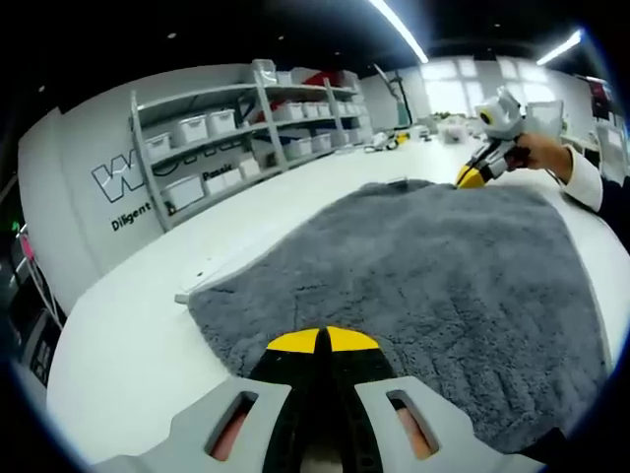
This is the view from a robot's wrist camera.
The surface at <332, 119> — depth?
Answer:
3322 mm.
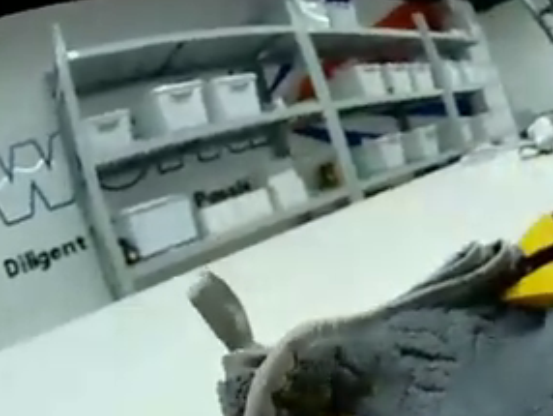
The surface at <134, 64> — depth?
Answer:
2249 mm.
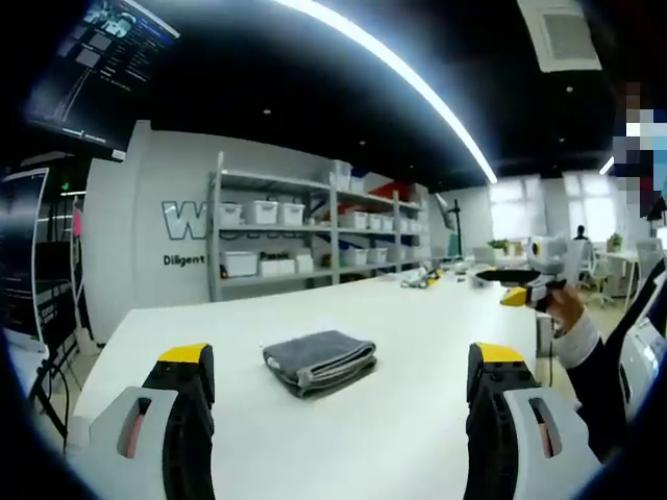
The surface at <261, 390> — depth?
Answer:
332 mm.
